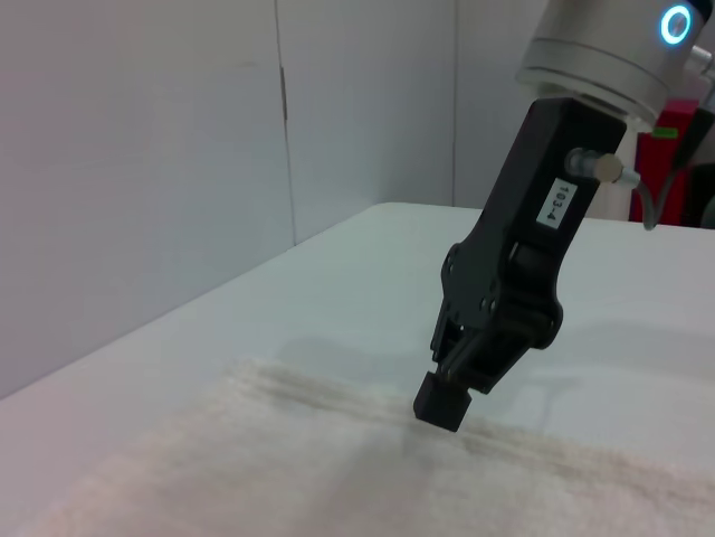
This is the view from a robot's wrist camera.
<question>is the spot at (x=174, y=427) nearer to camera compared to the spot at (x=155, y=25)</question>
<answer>yes</answer>
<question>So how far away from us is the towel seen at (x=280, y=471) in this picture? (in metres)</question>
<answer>roughly 0.345 m</answer>
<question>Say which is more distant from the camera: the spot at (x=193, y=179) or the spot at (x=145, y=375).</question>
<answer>the spot at (x=193, y=179)</answer>
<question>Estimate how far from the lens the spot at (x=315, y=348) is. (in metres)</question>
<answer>roughly 0.474 m</answer>
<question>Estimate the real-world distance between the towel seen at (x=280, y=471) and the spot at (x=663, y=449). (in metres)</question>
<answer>roughly 0.191 m</answer>
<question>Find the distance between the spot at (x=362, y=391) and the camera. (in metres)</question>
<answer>roughly 0.414 m</answer>
